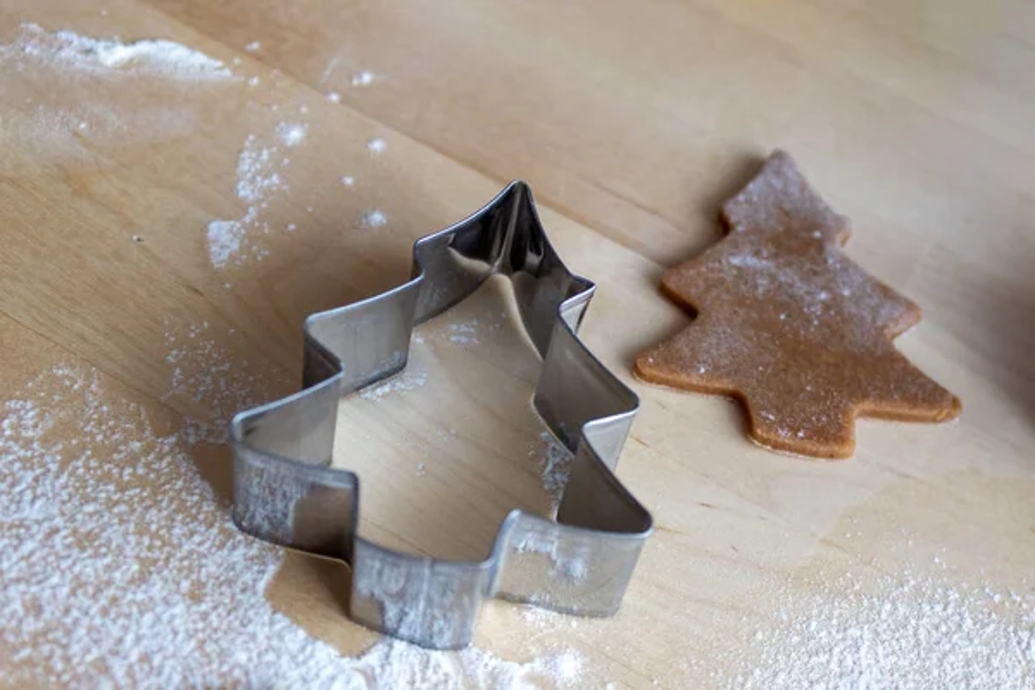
(1) I'm wondering whether the metal cookie cutter @ (380, 352) is less wide than 40 millimetres. Answer yes or no.
Solution: no
(2) For this image, determine the depth of the brown dough. In mm, please.
Solution: 337
